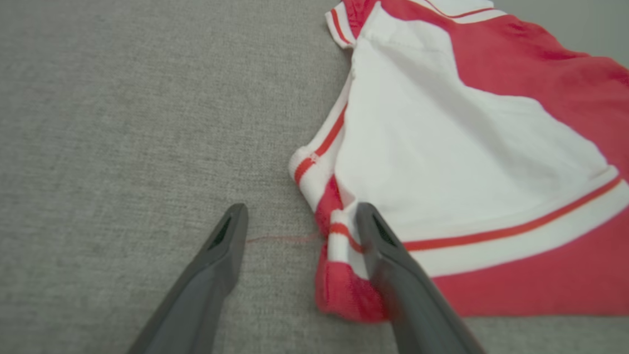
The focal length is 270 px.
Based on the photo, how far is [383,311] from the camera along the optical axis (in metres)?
0.083

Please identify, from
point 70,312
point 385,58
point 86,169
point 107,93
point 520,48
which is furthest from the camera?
point 520,48

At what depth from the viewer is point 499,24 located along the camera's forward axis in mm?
240

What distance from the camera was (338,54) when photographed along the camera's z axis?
6.80 inches

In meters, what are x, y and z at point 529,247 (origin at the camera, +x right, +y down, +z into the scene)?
(0.090, 0.030, 0.111)

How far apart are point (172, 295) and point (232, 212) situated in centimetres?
3.4

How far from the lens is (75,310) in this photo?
7.1 centimetres

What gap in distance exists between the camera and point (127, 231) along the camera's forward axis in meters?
0.086

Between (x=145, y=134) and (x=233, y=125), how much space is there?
0.116 feet

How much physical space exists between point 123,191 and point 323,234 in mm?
73

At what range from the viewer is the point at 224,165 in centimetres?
10.8

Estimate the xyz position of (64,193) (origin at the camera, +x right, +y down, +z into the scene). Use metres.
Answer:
(-0.085, 0.005, 0.088)

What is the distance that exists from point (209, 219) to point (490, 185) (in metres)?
0.123

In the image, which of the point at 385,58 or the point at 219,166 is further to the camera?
the point at 385,58

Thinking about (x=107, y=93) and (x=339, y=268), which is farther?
(x=107, y=93)

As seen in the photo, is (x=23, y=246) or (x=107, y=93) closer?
(x=23, y=246)

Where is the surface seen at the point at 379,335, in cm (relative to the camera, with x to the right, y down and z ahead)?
(2.1, 5.2, 8.6)

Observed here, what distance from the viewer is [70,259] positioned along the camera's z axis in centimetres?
7.8

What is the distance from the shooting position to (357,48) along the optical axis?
15.3cm

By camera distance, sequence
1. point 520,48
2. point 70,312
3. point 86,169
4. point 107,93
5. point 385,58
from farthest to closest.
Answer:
point 520,48, point 385,58, point 107,93, point 86,169, point 70,312

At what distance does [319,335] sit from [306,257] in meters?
0.025

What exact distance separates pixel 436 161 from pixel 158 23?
0.554 ft

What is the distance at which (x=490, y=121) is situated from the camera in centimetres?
14.1
